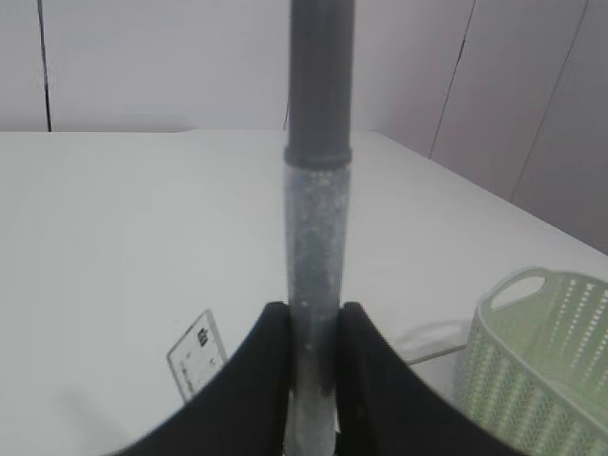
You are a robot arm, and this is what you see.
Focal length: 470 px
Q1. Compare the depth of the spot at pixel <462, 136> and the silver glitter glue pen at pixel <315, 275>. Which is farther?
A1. The spot at pixel <462, 136>, by depth.

